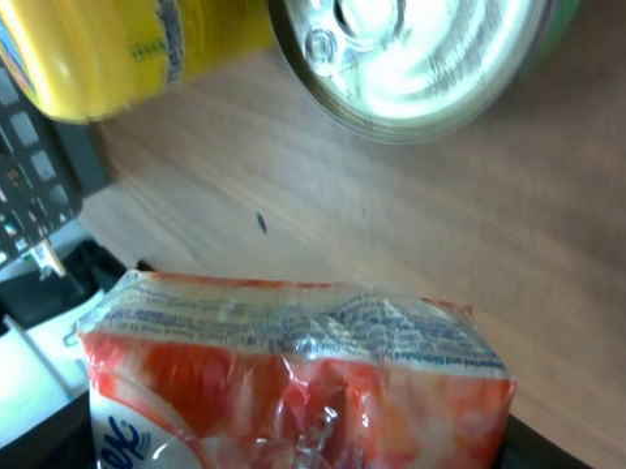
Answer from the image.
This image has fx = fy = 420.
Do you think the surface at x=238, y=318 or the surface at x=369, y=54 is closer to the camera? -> the surface at x=238, y=318
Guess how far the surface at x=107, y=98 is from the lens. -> 118 mm
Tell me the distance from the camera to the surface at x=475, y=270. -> 167 mm
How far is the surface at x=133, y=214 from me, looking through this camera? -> 411 mm
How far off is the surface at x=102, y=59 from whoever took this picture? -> 107 mm
